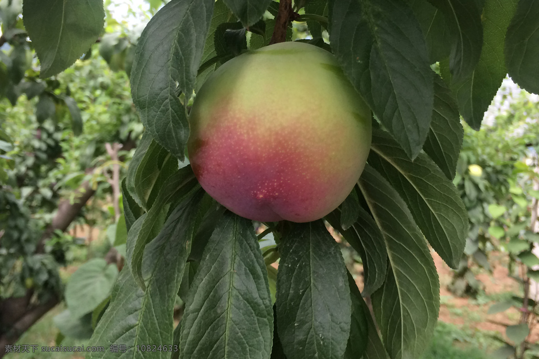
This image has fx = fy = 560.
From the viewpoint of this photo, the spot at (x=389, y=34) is 16.8 centimeters away.
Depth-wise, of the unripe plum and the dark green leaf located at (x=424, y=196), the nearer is the unripe plum.
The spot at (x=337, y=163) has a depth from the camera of 17.5 centimeters.
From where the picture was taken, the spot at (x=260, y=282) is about 19.1 centimeters away.
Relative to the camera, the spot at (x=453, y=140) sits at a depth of 20.1 centimeters.
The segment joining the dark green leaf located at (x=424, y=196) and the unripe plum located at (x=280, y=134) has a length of 6.9 centimeters.
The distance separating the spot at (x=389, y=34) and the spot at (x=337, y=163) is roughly 4.2 centimeters.
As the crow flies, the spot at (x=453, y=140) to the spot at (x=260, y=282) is 8.5 centimeters.
